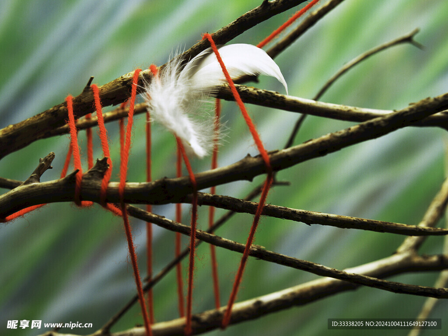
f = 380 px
dist the white feather at (196, 87) to the tree branch at (40, 169)? Answer in a sentence.
=> I get 0.092 m.
